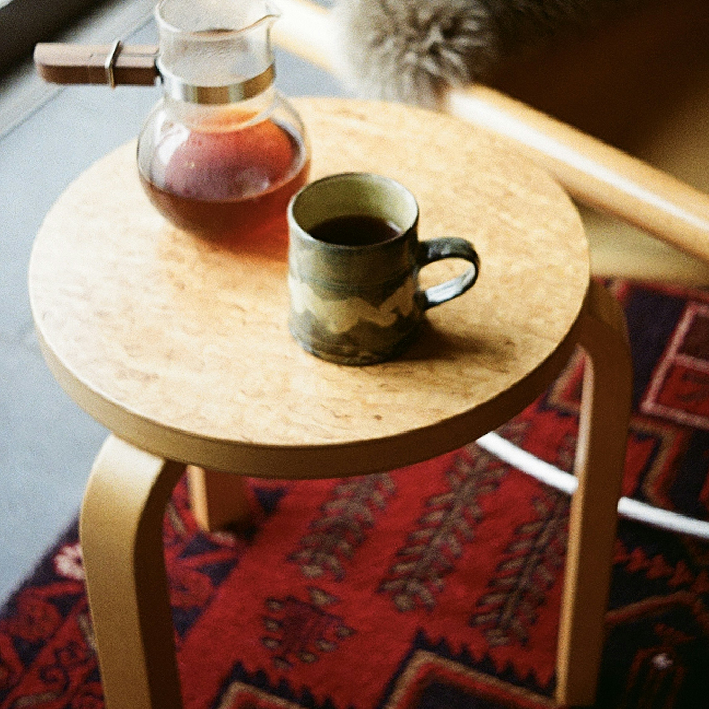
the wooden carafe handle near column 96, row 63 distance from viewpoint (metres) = 1.07
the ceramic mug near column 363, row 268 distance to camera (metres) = 0.98
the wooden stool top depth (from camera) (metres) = 1.05
